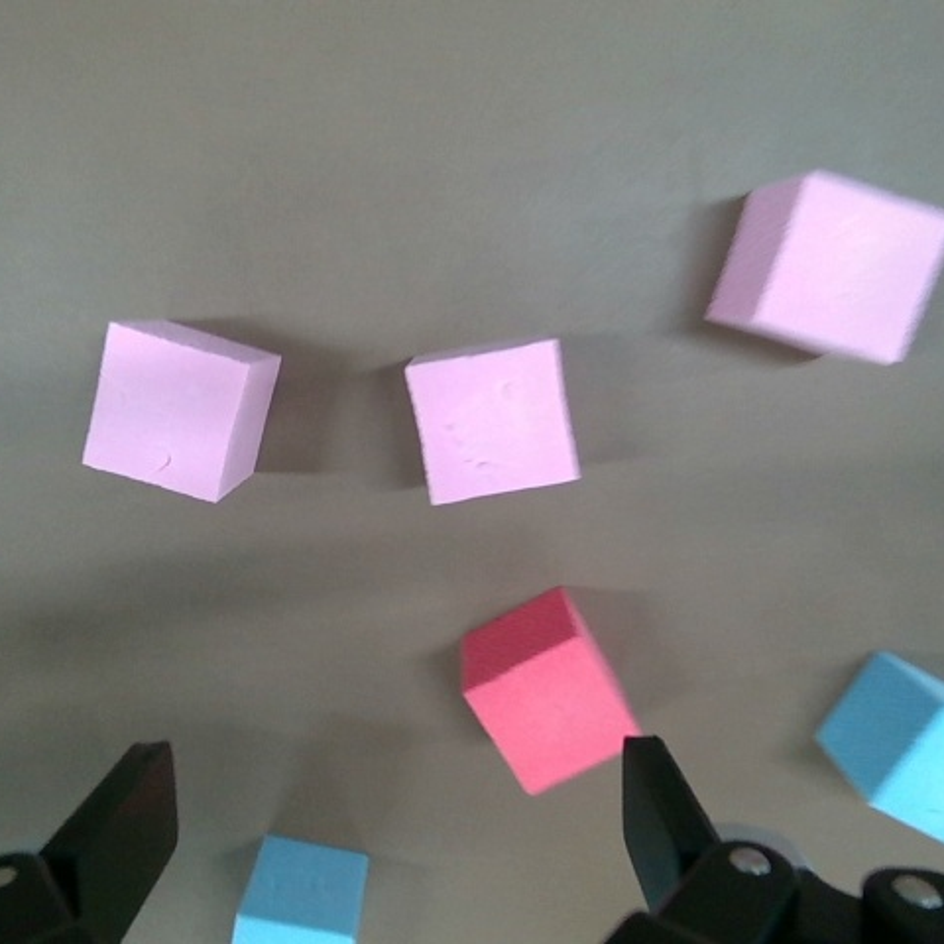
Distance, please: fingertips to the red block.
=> 19.1 cm
